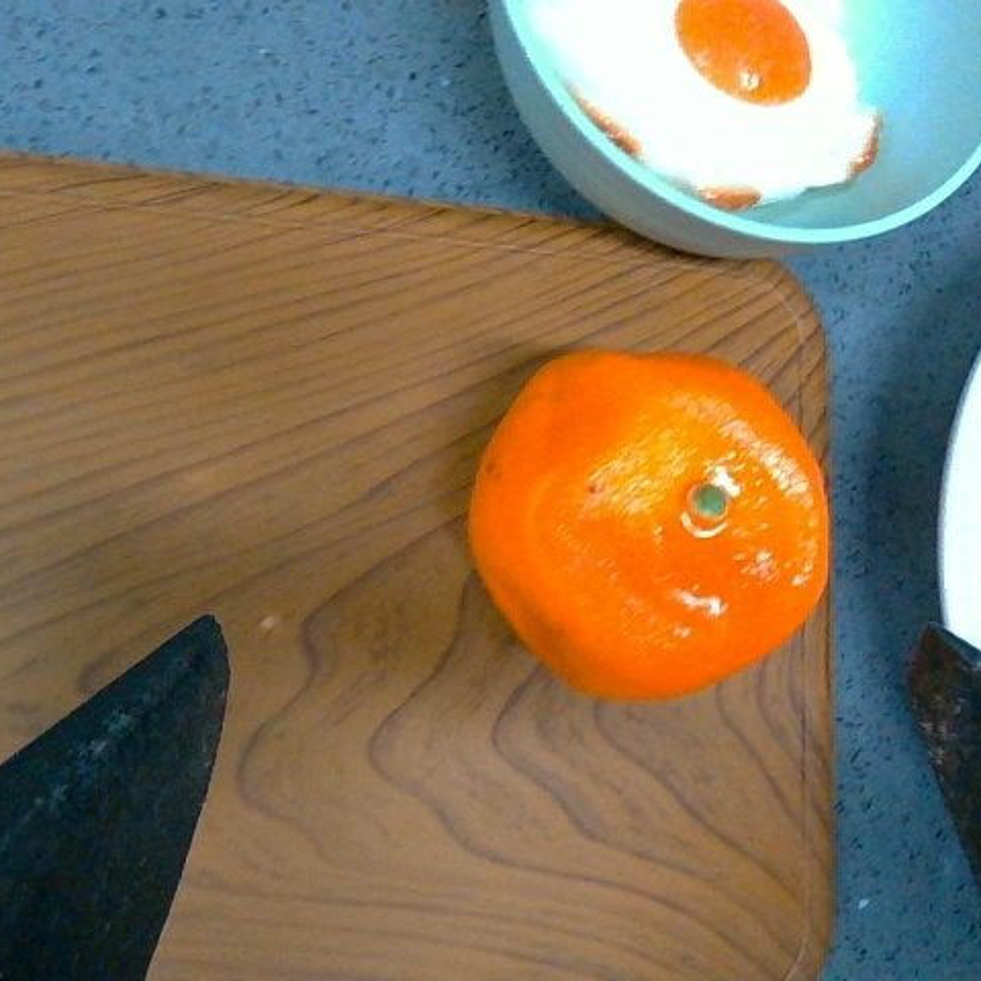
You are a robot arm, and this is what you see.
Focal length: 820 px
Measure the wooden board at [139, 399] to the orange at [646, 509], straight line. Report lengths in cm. 11.4
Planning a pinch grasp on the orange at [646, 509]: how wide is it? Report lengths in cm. 6.9
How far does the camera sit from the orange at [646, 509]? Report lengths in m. 0.147
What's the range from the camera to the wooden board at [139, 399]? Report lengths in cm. 18.2
